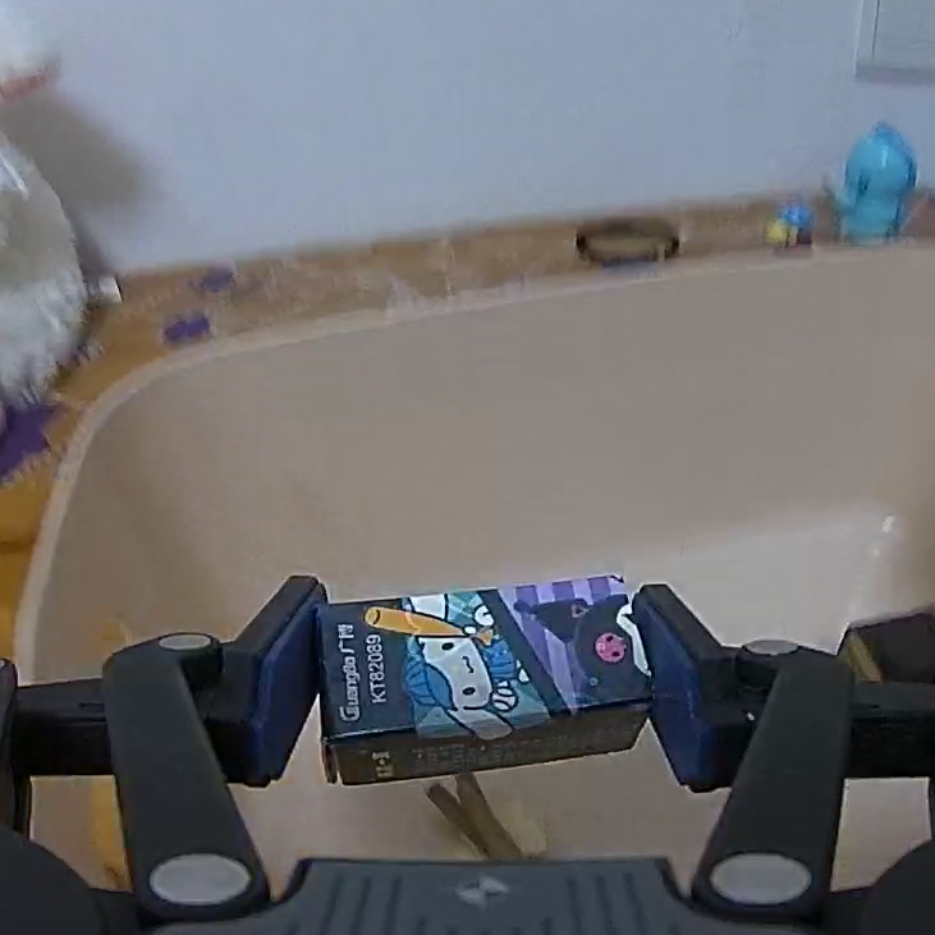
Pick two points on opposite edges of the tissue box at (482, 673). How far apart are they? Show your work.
Actual span: about 2.7 cm
Edge pixels: (474, 589), (492, 768)
Span in the image = sqrt((492 - 474)^2 + (768 - 589)^2) = 180 px
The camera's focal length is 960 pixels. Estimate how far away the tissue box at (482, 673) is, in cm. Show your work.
Distance = focal length * actual span / span in the image = 960 * 2.7 / 180 = 14.4 cm
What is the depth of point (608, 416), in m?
0.306
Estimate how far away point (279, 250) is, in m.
0.578
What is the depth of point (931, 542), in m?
0.328
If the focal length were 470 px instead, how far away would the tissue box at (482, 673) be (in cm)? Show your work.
Distance = focal length * actual span / span in the image = 470 * 2.7 / 180 = 7.0 cm
